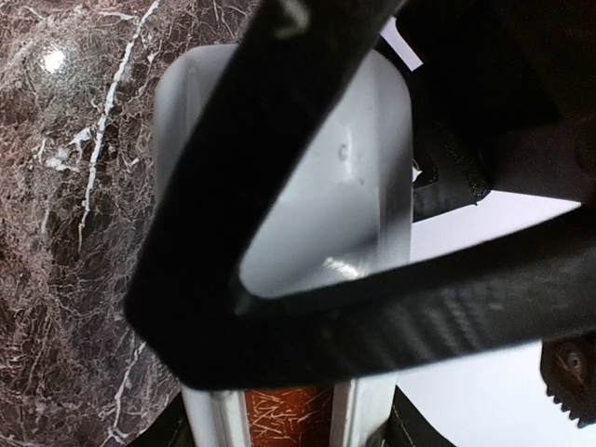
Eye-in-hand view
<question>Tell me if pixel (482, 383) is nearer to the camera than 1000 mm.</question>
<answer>yes</answer>
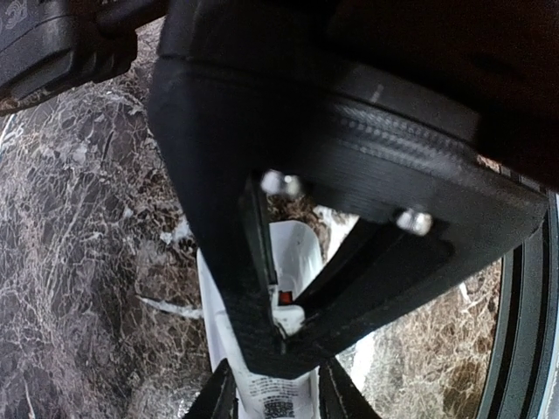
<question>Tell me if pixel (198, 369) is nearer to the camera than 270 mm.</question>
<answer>yes</answer>
